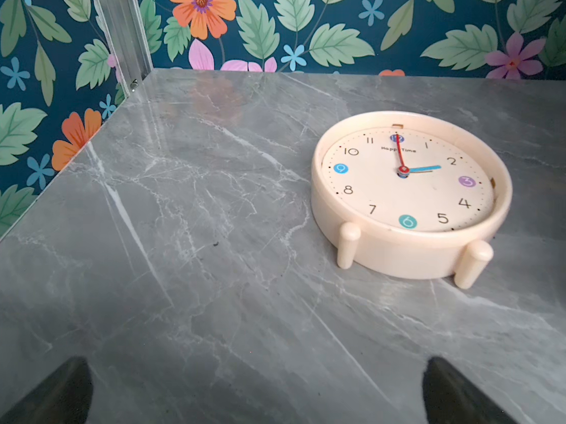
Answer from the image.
Input: Looking at the gripper, is the clock off to its left or its right?
Output: Right.
